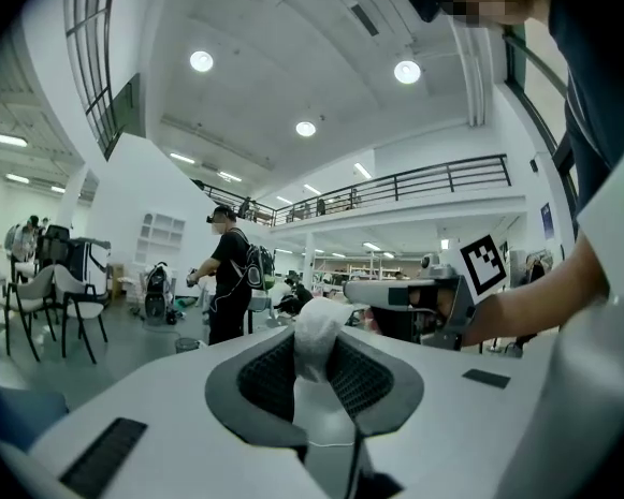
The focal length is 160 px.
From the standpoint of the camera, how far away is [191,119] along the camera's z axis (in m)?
4.761

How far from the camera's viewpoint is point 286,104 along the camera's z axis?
4.684 meters

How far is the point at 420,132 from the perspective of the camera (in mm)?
4138

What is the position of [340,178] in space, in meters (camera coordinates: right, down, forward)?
(1.674, -4.080, 8.800)

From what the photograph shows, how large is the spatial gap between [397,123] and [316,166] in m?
4.311

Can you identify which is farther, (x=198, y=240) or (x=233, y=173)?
(x=233, y=173)

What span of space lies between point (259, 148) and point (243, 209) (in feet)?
10.521

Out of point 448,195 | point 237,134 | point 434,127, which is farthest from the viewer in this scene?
point 237,134

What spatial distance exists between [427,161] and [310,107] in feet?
14.639

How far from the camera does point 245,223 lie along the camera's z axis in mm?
7150

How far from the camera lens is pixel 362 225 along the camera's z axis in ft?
15.966

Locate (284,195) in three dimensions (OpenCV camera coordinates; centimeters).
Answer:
(-196.4, -379.2, 1099.7)

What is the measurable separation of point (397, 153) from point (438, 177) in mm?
1720

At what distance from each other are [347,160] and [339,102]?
2997mm

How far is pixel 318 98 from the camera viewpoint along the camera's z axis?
14.382 feet

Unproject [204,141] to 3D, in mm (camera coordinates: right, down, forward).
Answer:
(-5220, -5281, 6122)

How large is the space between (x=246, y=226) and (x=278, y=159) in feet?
13.218

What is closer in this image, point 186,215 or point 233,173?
point 186,215

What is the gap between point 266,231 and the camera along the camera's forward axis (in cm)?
808.1

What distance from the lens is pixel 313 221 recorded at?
617.9 cm

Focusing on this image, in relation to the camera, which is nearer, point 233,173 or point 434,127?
point 434,127

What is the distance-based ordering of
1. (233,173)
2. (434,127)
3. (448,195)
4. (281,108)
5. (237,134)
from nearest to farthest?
(448,195), (434,127), (281,108), (237,134), (233,173)

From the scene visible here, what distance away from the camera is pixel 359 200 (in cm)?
548.3
